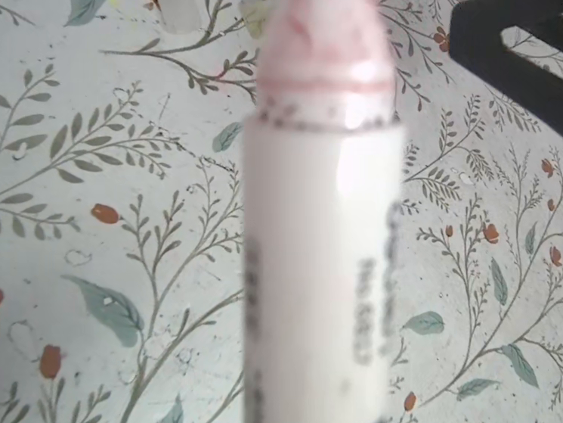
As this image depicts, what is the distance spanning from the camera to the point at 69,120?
0.634 ft

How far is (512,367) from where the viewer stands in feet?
0.868

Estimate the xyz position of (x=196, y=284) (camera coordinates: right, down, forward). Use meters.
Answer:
(-0.032, 0.026, 0.199)

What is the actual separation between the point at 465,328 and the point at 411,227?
0.181 ft

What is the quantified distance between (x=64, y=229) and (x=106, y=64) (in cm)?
6.5

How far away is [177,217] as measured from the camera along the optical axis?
20.2 centimetres

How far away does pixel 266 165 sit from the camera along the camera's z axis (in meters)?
0.046

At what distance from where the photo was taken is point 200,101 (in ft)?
0.723

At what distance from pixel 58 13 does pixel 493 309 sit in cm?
24.4

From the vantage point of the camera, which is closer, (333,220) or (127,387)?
(333,220)

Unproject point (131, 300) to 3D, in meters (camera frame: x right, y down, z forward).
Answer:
(-0.053, 0.029, 0.187)

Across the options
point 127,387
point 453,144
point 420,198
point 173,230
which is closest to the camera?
point 127,387

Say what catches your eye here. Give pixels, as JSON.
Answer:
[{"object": "white-barrelled pen", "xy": [318, 254]}]

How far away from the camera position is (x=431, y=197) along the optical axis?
10.61 inches

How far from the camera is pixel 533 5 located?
0.130 meters

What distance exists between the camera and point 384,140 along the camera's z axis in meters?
0.045

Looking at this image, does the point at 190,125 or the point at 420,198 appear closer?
the point at 190,125
